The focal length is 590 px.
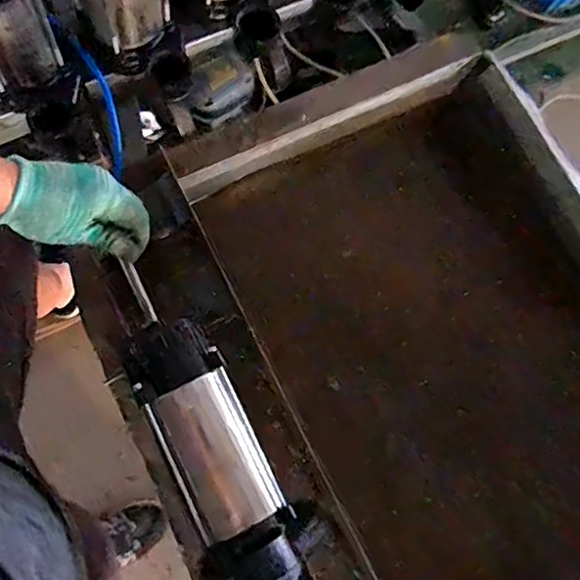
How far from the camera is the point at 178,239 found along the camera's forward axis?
635 millimetres

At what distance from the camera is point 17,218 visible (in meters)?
0.47

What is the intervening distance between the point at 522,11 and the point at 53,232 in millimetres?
1550

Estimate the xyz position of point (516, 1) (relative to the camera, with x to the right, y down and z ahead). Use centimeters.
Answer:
(59.2, -77.9, 161.4)

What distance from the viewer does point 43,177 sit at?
478mm

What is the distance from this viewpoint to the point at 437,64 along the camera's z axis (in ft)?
2.42

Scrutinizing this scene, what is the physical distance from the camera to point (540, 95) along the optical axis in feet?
5.39

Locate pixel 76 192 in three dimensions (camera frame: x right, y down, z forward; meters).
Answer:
(-0.187, -0.086, 0.483)

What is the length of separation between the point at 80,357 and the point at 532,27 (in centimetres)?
146.3

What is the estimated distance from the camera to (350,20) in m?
1.52

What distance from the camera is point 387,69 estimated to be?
2.363 feet

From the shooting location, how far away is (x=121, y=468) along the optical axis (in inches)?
54.63

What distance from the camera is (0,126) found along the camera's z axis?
638 mm

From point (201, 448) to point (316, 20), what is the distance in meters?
1.14

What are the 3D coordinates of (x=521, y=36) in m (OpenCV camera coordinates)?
(0.602, -0.682, 1.616)

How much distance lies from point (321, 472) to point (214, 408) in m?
0.13

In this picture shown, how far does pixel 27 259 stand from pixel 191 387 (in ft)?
1.08
